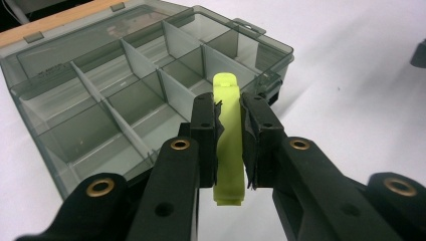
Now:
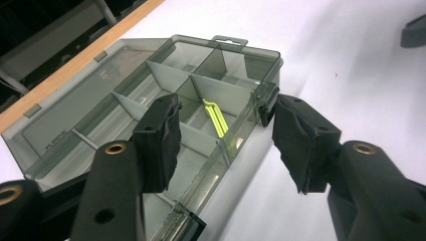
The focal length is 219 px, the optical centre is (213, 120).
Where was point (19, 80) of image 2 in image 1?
[26, 13]
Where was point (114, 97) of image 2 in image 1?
[120, 45]
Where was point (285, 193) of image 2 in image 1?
hidden
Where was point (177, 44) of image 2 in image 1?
[196, 15]
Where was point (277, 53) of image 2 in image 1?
[291, 49]
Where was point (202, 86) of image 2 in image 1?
[210, 59]
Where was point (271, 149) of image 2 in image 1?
hidden
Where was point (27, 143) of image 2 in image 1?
[20, 66]
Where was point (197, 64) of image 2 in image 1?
[210, 41]
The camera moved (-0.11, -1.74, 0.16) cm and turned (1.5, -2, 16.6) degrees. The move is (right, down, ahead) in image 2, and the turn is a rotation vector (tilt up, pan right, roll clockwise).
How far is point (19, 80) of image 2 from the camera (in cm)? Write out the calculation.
Same point in image 1: (26, 13)
Lens distortion: small
Corrected for the turn = (26, 13) rotated by (-1.5, 2, -16.6) degrees = (20, 77)
Parallax in y = 77 - 80 = -3 px, too small to triangulate
Estimated depth ~ 132.4 cm
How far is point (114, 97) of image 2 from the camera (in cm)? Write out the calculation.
Same point in image 1: (120, 45)
Lens distortion: small
Corrected for the turn = (120, 45) rotated by (-1.5, 2, -16.6) degrees = (113, 80)
Parallax in y = 80 - 97 = -17 px
Pixels from centre = 80 - 120 = -40 px
Depth = (focal length * move down - pixels from centre * move ahead) / parallax = (219 * (-1.74) - (-40) * 0.16) / (-17) = (-381.06 - (-6.4)) / (-17) = -374.66 / (-17) = 22.0 cm
